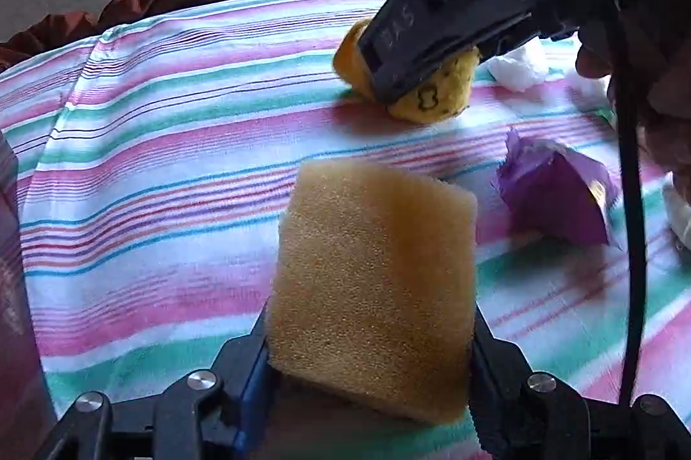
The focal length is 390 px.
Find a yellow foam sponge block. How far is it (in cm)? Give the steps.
Location: (370, 313)
Opposite edges: (275, 274), (474, 304)
Span in the image = sqrt((474 - 275)^2 + (304 - 274)^2) = 201 px
Actual span ≈ 5.2 cm
Distance = focal length * actual span / span in the image = 390 * 5.2 / 201 = 10.1 cm
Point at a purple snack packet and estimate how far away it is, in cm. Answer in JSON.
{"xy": [558, 191], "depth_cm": 15.0}
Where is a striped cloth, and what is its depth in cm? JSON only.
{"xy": [160, 140], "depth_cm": 18.9}
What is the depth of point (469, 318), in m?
0.10
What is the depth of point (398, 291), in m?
0.10
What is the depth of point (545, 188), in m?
0.15
